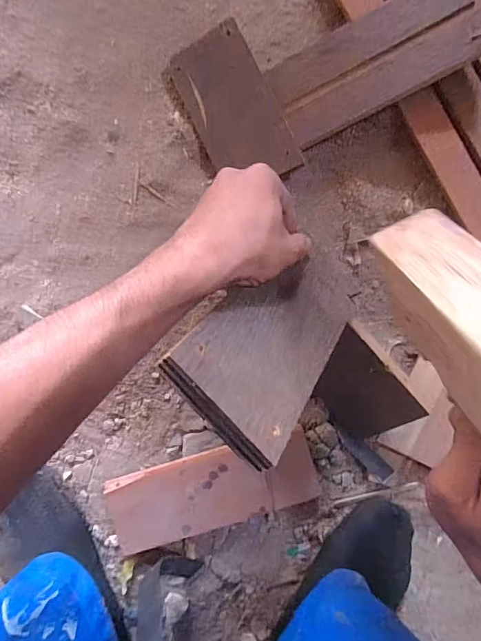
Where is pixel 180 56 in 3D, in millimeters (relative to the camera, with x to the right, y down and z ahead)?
(-58, -253, 399)

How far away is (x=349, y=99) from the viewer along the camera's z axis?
392 millimetres

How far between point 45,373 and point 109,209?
27.8cm

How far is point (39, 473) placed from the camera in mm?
417

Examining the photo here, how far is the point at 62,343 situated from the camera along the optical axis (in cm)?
19.6

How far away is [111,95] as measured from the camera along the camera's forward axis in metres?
0.421

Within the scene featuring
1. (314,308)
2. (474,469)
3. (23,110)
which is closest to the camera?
(474,469)

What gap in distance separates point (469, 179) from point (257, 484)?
0.372m

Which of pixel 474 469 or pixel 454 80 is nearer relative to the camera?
pixel 474 469

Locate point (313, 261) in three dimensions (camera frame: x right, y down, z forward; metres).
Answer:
(0.062, -0.050, 0.355)

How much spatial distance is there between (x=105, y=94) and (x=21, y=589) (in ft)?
1.505

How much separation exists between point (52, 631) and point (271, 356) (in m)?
0.294

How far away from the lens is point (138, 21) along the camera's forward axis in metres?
0.425

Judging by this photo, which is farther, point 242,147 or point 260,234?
point 242,147

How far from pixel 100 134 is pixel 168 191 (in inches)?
3.52

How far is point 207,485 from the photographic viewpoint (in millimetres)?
420

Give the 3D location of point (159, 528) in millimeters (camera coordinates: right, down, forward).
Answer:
(-82, 210, 422)

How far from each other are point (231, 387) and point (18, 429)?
4.05 inches

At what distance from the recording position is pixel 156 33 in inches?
16.73

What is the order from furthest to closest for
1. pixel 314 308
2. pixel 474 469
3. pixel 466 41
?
1. pixel 466 41
2. pixel 314 308
3. pixel 474 469

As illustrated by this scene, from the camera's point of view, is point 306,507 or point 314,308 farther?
point 306,507

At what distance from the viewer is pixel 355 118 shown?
394 mm

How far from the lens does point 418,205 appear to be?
0.435 meters
